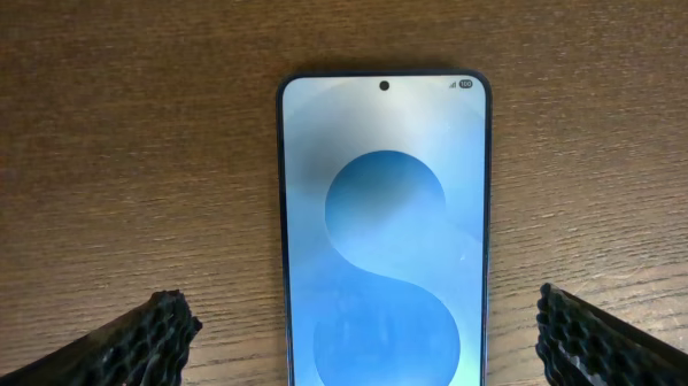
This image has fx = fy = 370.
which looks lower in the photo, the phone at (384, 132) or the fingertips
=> The fingertips are lower in the photo.
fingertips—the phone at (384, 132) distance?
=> The separation between the fingertips and the phone measures 6.4 cm.
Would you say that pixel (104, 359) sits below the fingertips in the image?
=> Yes.
